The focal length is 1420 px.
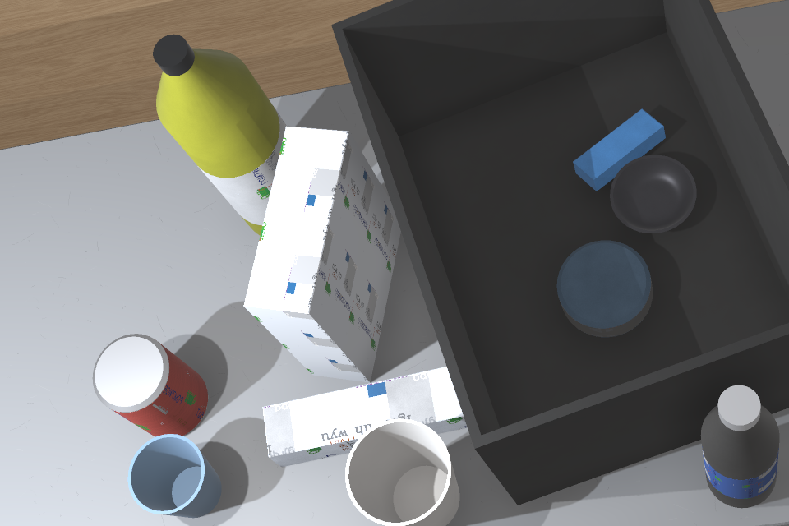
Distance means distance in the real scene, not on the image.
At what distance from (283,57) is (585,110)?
1258mm

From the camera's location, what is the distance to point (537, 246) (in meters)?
1.351

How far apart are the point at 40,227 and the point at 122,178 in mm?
100

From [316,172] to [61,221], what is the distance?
40.3cm

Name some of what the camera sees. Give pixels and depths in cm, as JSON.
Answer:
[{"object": "bottle", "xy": [740, 449], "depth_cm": 107.5}]

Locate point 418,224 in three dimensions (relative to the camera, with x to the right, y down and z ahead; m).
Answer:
(0.021, -0.034, 1.250)

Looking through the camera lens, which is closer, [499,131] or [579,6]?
[579,6]

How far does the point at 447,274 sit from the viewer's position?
4.469 ft

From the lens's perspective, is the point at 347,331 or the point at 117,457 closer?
the point at 347,331

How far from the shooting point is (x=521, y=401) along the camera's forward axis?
4.269 ft

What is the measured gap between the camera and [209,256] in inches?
56.35

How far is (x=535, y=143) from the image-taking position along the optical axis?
1.390 m

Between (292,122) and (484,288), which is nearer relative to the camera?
(484,288)

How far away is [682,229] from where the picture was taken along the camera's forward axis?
4.344 feet

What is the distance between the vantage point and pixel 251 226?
1405 millimetres

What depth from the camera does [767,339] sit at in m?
1.050

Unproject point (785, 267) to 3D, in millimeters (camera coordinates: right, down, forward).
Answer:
(339, 4, 1232)

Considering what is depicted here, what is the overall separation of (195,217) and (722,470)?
60.9 cm
